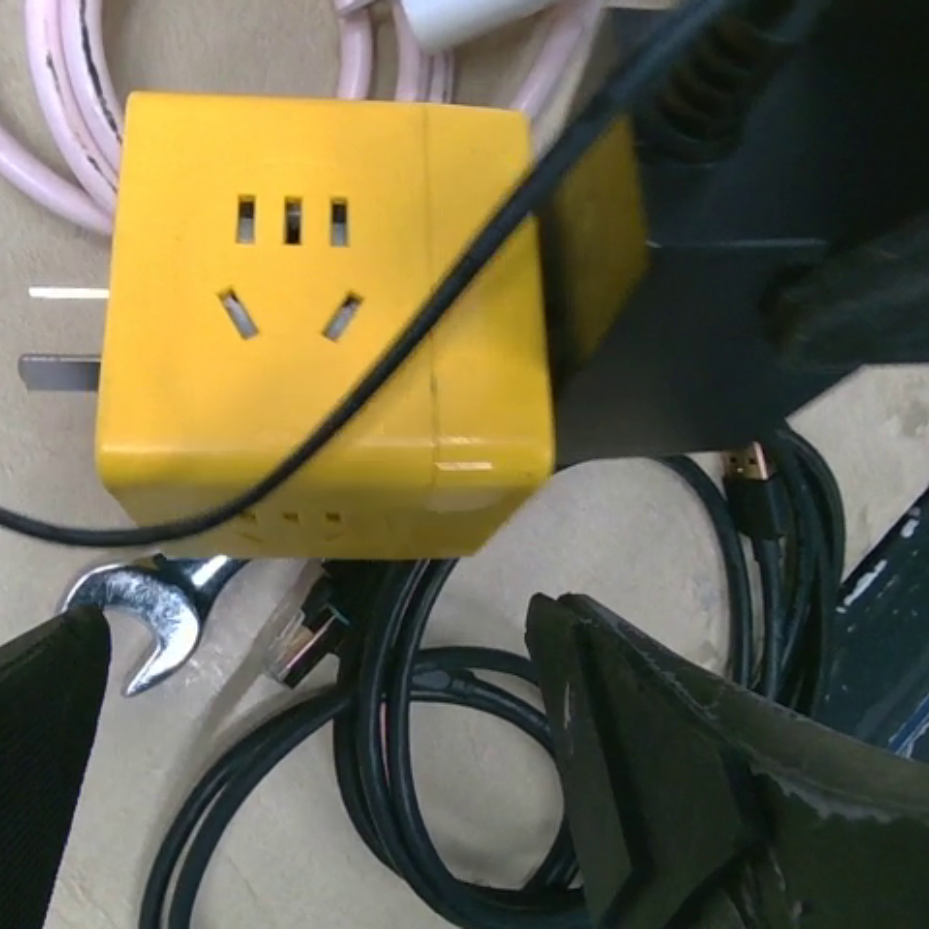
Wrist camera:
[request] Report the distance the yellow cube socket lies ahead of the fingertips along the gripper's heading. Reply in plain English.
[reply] Approx. 2.1 centimeters.
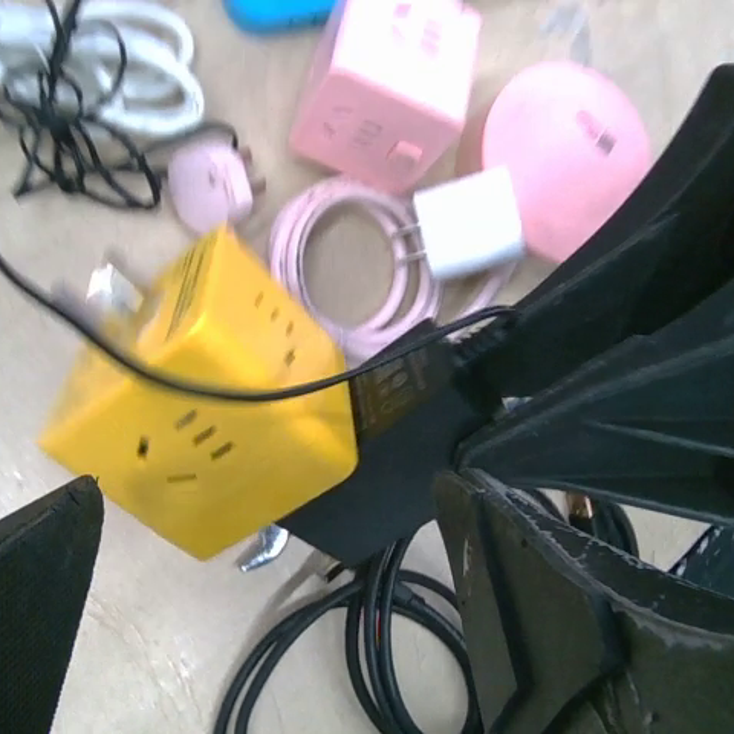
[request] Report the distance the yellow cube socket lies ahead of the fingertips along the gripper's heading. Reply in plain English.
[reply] Approx. 0.9 centimeters.
